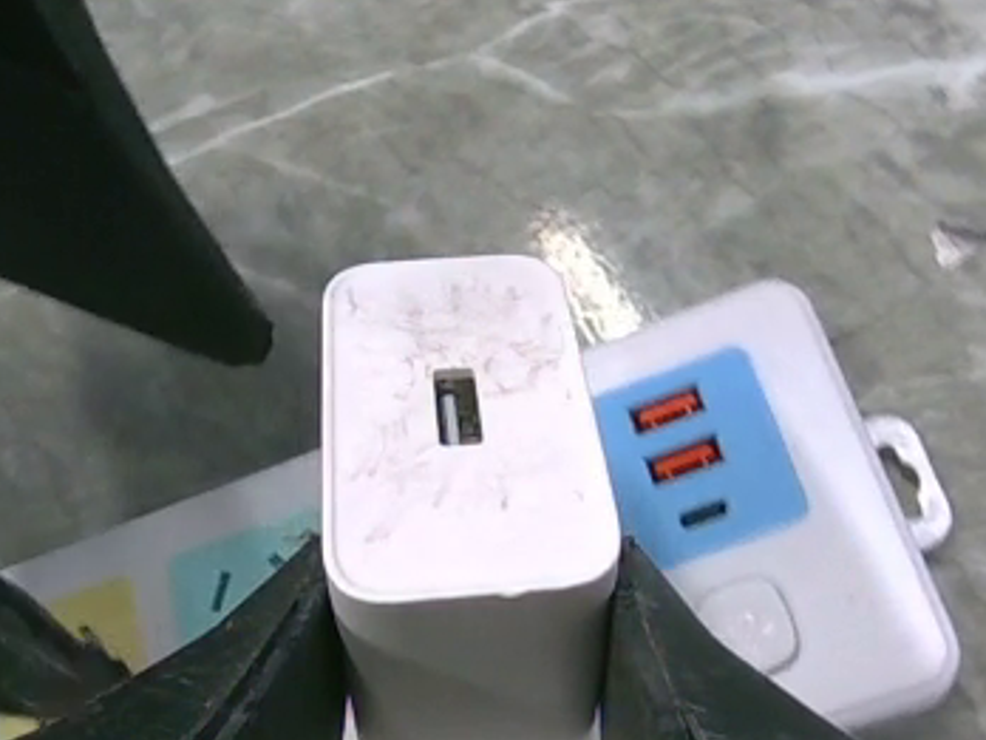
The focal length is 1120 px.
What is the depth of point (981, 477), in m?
0.212
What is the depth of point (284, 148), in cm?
28.0
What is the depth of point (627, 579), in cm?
12.5
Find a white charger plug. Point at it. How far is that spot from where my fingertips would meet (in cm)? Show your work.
Where the fingertips would meet: pixel (474, 566), depth: about 14.9 cm
White charger plug: pixel (471, 517), depth: about 12.0 cm
Ahead = object depth - fingertip depth = 12.0 - 14.9 = -2.9 cm
Right of the fingertips: about 0.1 cm
Down from the fingertips: about -0.9 cm
Distance = sqrt(ahead^2 + right^2 + down^2) = sqrt((-2.9)^2 + 0.1^2 + (-0.9)^2) = 3.0 cm
